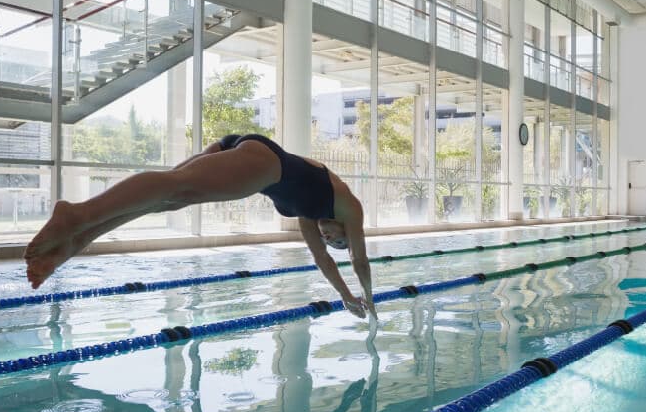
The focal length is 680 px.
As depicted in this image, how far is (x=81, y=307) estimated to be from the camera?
4.69 metres

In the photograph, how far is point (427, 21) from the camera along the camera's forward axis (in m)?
14.9

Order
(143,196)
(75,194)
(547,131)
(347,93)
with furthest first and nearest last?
(547,131), (347,93), (75,194), (143,196)

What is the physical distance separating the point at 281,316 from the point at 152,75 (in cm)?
643

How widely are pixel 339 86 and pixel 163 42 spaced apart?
21.4 ft

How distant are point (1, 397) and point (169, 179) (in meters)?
1.05

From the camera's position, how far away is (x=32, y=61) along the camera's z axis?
808cm

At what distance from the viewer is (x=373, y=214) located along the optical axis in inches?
521

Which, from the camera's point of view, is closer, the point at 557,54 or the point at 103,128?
the point at 103,128

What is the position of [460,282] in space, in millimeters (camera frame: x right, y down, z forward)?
(1196, 669, 5905)

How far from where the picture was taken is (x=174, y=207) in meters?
2.93

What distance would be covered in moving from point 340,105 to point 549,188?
7483 millimetres

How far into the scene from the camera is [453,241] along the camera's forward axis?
11264 millimetres

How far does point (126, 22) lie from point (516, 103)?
11.4 metres

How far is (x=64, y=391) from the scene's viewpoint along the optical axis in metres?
2.66

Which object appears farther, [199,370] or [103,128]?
[103,128]

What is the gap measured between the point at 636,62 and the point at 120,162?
839 inches

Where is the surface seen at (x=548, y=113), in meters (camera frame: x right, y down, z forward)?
(6.59, -2.71, 19.78)

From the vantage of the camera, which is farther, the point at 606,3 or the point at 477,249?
the point at 606,3

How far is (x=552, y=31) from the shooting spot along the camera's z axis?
22400 millimetres

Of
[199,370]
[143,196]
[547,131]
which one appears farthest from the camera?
[547,131]

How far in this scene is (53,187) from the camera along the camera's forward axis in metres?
8.17

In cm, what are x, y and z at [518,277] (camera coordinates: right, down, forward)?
(191, 70, 661)
